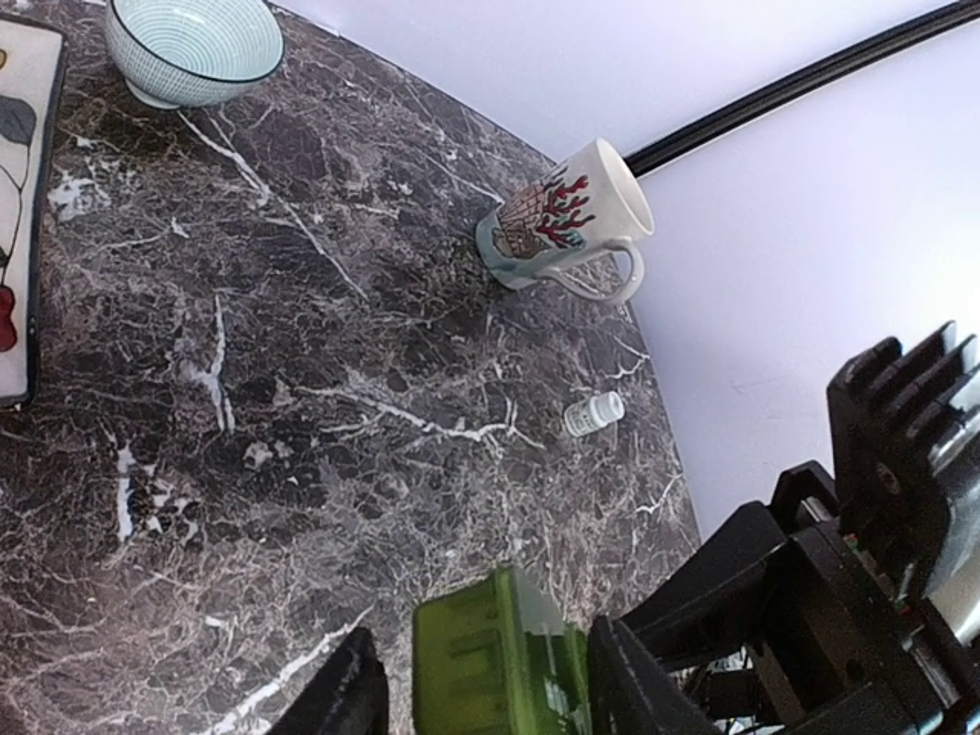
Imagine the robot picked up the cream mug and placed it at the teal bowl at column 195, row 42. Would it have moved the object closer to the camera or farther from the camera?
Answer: Closer
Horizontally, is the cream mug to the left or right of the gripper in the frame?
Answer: Right
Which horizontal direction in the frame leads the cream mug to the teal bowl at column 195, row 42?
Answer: Left
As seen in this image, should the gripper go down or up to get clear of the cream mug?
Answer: Down
